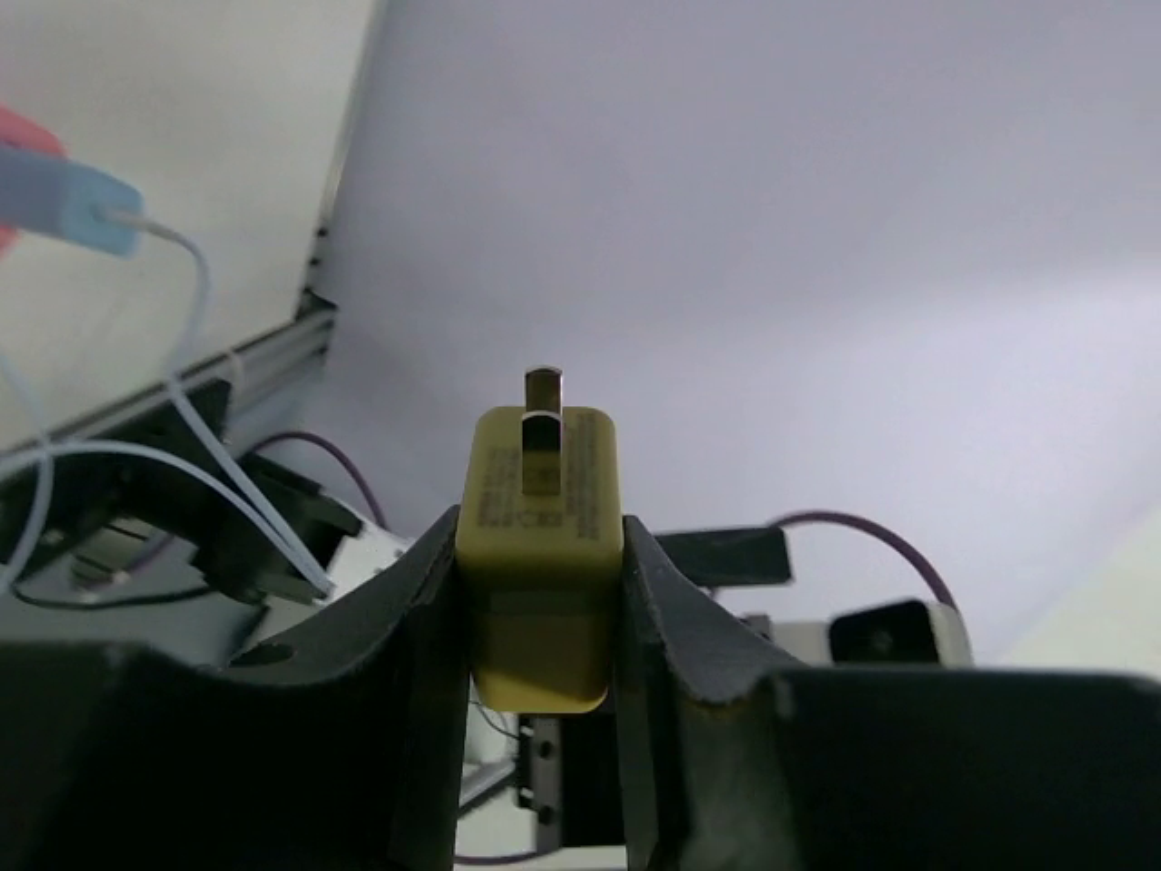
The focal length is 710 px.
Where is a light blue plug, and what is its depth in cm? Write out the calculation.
Location: (58, 198)
Endpoints: (57, 237), (77, 163)
Size in pixels = √((77 − 57)² + (237 − 163)²) = 77 px
True size ≈ 2.6 cm
Depth = focal length × true size ÷ size in pixels = 710 × 2.6 ÷ 77 = 24.0 cm
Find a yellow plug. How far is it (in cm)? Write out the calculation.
Location: (537, 536)
Endpoints: (456, 539), (623, 539)
Size in pixels = 623 − 456 = 167 px
True size ≈ 2.7 cm
Depth = focal length × true size ÷ size in pixels = 710 × 2.7 ÷ 167 = 11.5 cm
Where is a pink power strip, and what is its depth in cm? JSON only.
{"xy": [33, 135], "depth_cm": 26.6}
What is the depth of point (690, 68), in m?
0.60
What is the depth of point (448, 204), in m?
0.67
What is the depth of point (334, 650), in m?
0.07
